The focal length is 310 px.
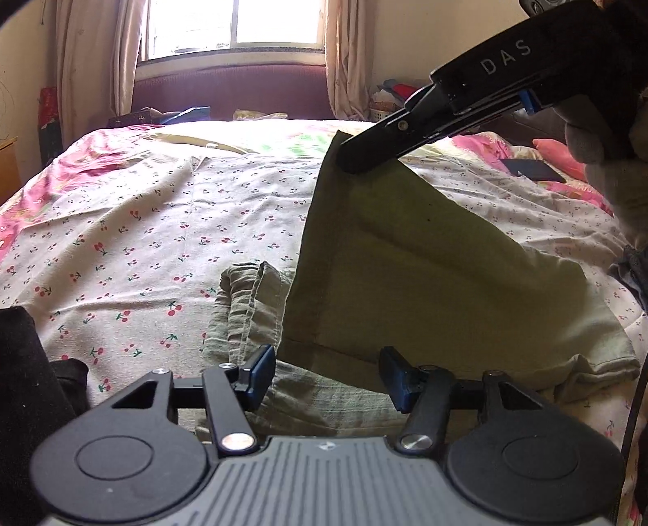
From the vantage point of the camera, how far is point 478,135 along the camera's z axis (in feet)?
3.776

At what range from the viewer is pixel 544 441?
0.156ft

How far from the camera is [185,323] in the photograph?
0.211 meters

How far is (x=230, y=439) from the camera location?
0.191 feet

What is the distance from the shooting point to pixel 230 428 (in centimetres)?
6.3

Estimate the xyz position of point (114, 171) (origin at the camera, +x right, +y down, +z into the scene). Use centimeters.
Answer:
(-45.1, -20.5, 52.6)

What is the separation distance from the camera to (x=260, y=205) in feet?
1.320

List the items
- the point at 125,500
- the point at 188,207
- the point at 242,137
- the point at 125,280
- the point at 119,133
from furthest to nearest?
the point at 119,133
the point at 242,137
the point at 188,207
the point at 125,280
the point at 125,500

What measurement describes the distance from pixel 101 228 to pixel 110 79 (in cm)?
194.3

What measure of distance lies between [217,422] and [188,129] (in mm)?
1000

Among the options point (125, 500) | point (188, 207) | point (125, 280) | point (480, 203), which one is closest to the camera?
point (125, 500)

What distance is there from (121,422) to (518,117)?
163.5 cm

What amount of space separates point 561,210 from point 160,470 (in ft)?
2.600

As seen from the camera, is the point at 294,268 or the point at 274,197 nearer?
the point at 294,268

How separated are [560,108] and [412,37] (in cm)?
240.4

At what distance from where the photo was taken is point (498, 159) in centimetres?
82.8

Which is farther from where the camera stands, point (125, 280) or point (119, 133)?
point (119, 133)

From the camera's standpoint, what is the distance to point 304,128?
884 mm

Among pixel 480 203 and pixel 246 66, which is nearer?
pixel 480 203

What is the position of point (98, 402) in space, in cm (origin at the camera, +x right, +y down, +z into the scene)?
(-14.8, 8.8, 14.3)

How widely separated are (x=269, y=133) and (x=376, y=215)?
30.51 inches

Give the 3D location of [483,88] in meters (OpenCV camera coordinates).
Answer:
(0.055, -0.062, 0.083)

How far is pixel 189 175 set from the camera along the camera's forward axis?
0.467 metres
